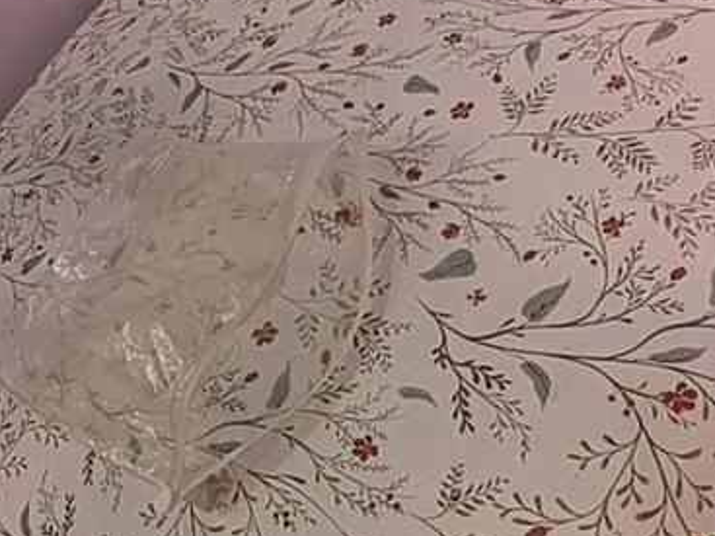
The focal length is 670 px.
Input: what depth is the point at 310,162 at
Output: Approx. 474 mm.
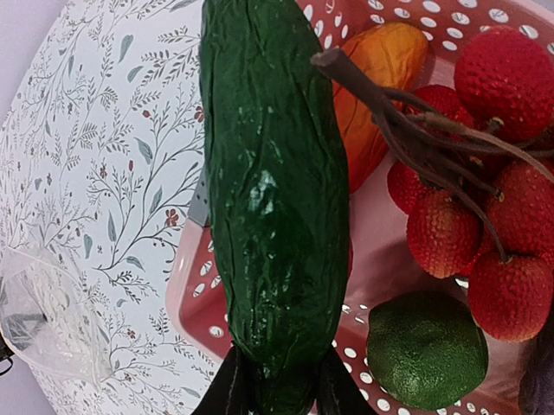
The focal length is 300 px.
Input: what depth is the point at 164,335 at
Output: Approx. 263 mm.
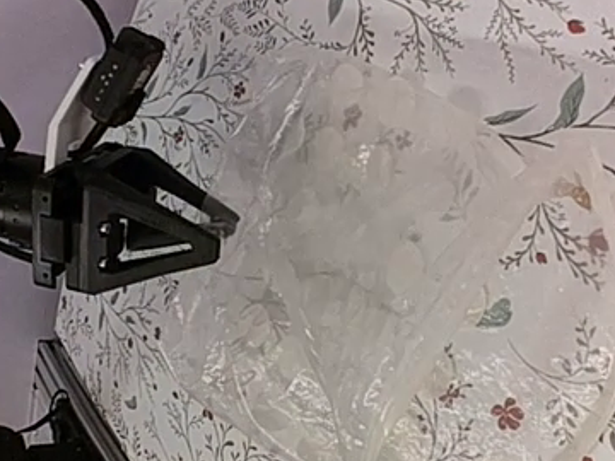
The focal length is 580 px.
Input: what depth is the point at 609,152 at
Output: Approx. 237 mm.
